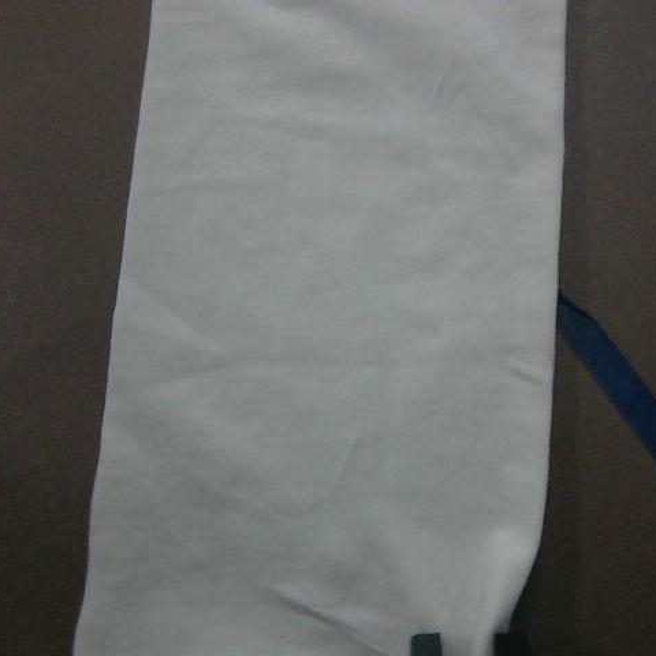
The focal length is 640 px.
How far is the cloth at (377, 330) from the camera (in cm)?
18.4
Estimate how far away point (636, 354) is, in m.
0.171
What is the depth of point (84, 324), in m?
0.189
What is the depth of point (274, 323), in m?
0.180
